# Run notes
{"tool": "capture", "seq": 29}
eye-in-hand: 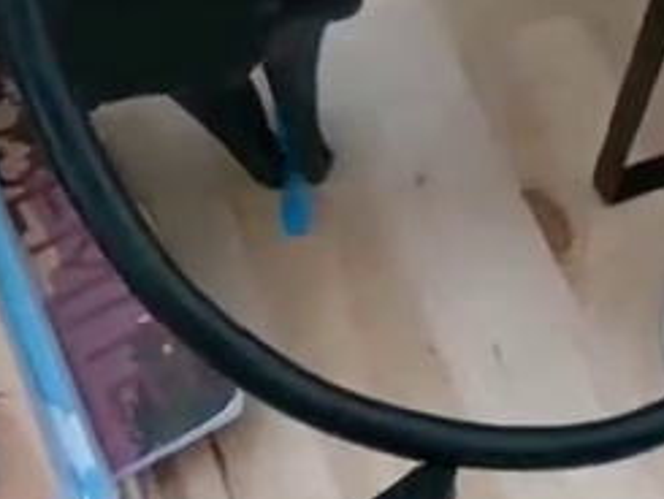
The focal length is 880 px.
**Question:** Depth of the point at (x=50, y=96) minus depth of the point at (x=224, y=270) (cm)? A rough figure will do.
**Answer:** Roughly -18 centimeters.

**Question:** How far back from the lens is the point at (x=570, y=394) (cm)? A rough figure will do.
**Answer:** Roughly 25 centimeters.

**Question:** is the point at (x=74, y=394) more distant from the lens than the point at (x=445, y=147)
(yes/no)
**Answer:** No.

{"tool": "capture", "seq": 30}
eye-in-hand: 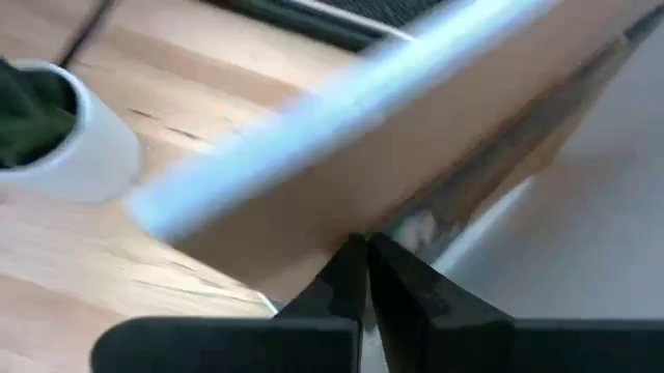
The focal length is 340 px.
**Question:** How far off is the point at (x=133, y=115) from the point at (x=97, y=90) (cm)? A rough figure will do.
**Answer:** Roughly 4 centimeters.

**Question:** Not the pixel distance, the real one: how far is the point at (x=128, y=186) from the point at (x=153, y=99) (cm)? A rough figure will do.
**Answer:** Roughly 8 centimeters.

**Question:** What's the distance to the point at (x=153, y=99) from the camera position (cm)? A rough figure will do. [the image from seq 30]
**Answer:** Roughly 29 centimeters.

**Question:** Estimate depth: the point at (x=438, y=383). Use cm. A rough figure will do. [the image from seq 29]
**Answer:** Roughly 25 centimeters.

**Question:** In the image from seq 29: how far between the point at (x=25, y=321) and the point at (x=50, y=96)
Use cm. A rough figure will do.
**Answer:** Roughly 15 centimeters.

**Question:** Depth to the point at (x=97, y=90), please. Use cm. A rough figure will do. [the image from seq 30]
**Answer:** Roughly 28 centimeters.

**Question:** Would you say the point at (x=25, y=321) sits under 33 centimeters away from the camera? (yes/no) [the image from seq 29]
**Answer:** Yes.

